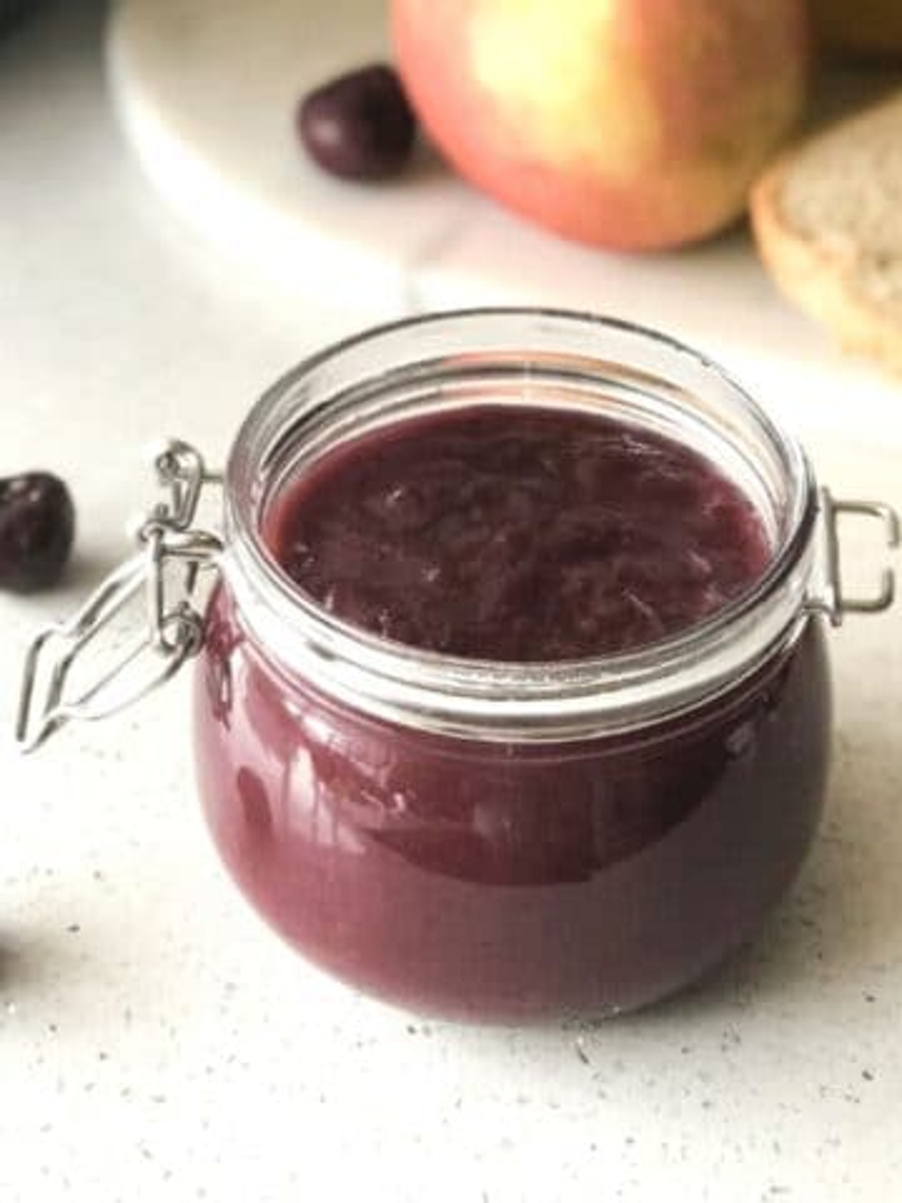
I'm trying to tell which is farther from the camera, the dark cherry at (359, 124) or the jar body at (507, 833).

dark cherry

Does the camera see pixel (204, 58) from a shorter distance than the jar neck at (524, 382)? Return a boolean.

False

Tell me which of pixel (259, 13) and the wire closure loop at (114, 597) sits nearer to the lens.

wire closure loop at (114, 597)

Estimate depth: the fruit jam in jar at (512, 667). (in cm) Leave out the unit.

48.3

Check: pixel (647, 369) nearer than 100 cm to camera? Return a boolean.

True

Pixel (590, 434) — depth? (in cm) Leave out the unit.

54.7

